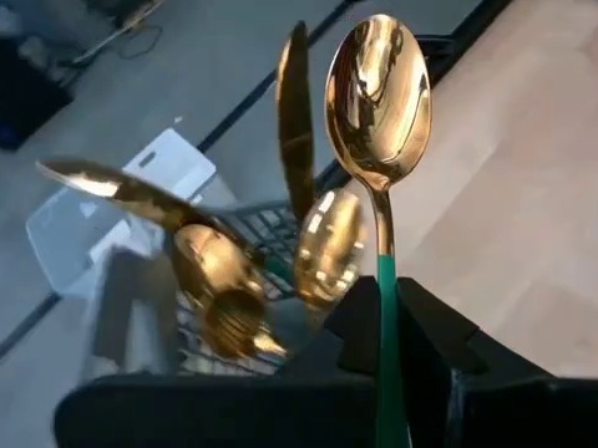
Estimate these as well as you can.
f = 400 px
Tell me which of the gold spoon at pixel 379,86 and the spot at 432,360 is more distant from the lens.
gold spoon at pixel 379,86
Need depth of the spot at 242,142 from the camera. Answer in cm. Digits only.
179.0
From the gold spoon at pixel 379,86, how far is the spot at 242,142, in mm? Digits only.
1730
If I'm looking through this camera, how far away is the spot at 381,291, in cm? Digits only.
9.3
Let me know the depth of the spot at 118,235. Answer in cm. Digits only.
163.9
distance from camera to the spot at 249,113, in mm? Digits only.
1862
